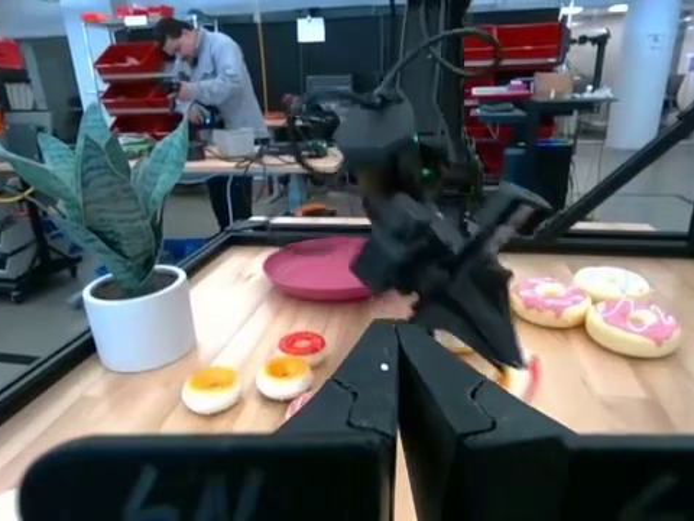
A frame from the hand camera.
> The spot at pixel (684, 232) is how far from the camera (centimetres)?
about 69.1 cm
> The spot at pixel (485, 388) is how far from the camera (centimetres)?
about 7.1 cm
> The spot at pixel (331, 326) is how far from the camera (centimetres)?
about 51.2 cm
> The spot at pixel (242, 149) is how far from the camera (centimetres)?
about 222.3 cm
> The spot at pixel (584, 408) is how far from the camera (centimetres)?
about 37.0 cm
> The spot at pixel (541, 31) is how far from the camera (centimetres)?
about 307.0 cm
